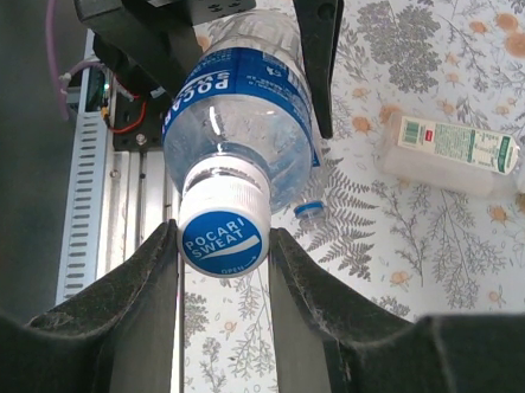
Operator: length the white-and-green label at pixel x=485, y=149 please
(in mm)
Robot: 117 millimeters
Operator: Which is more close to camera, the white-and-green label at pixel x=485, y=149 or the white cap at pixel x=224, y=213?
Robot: The white cap
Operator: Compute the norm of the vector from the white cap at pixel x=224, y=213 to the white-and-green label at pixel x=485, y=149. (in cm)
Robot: 41.5 centimeters
